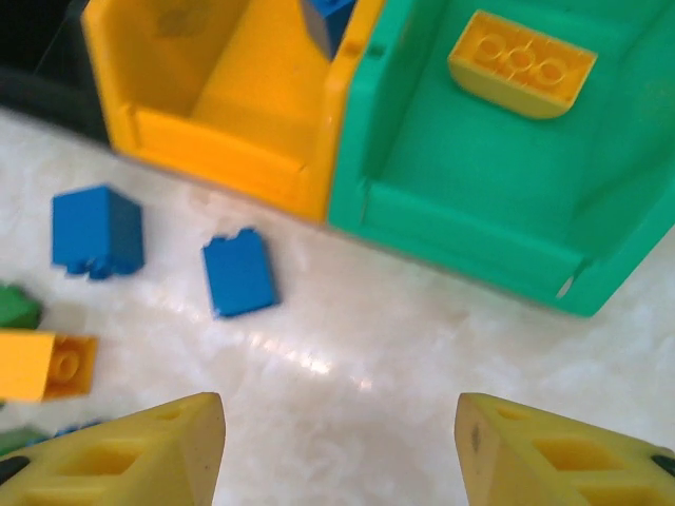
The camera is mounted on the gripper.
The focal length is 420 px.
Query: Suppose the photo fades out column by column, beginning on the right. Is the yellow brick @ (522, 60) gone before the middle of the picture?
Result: Yes
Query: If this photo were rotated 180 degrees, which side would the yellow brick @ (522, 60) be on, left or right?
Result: Left
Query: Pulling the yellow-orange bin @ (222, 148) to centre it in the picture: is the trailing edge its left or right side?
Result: Left
